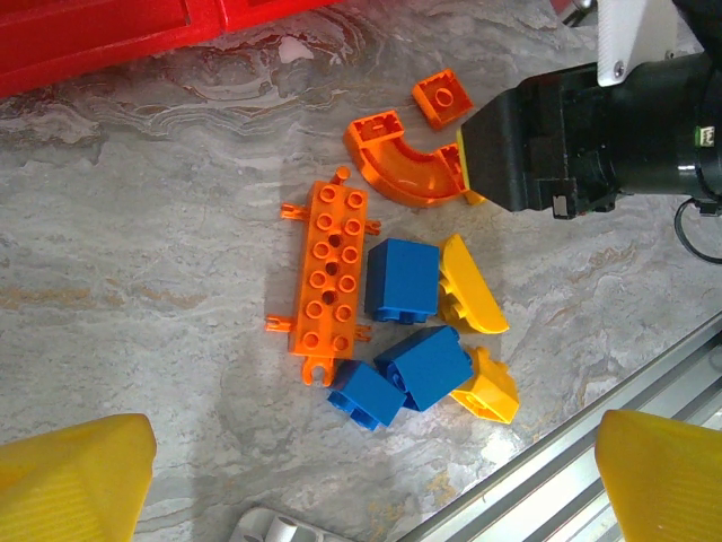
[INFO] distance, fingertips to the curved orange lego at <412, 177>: 205 mm
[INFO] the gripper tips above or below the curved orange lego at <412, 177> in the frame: below
